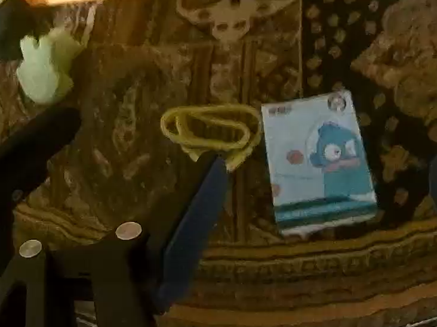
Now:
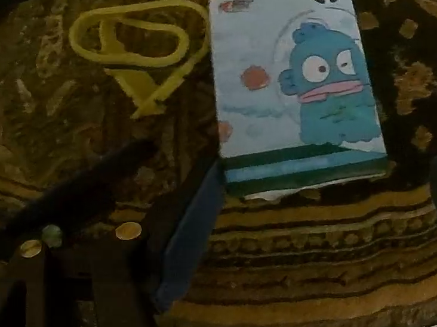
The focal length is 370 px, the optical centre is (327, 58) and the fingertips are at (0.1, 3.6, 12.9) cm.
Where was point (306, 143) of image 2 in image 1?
[327, 195]
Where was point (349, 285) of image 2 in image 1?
[354, 294]
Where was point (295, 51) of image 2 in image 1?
[319, 141]
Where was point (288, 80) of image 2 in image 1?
[316, 158]
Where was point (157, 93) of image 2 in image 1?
[227, 166]
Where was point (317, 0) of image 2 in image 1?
[332, 109]
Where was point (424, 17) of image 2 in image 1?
[402, 116]
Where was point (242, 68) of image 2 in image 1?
[286, 151]
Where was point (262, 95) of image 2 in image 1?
[300, 167]
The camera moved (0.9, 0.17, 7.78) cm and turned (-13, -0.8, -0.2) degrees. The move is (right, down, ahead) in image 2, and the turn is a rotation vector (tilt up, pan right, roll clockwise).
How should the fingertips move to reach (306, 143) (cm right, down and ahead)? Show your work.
Same point in image 1: (327, 195)
Lens distortion: too large to triangulate
Estimated depth ≈ 11.1 cm
Right of the camera = (x − centre x) × depth / focal length = (306 − 327) × 11.1 / 370 = -0.6 cm
Down from the camera = (y − centre y) × depth / focal length = (143 − 58) × 11.1 / 370 = 2.5 cm
Offset = (right, down, depth) − fingertips = (-0.6, 2.5, 11.1) − (0.1, 3.6, 12.9) = (-0.7, -1.1, -1.8) cm
Between the fingers? maybe
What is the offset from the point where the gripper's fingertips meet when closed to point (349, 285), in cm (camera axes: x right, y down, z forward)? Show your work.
Same point in image 1: (354, 294)
Lens distortion: too large to triangulate
Estimated depth ≈ 12.1 cm
Right of the camera ≈ 0.8 cm
Down from the camera ≈ 8.7 cm
Offset = (right, down, depth) − fingertips = (0.8, 8.7, 12.1) − (0.1, 3.6, 12.9) = (0.7, 5.1, -0.8) cm
Between the fingers? no
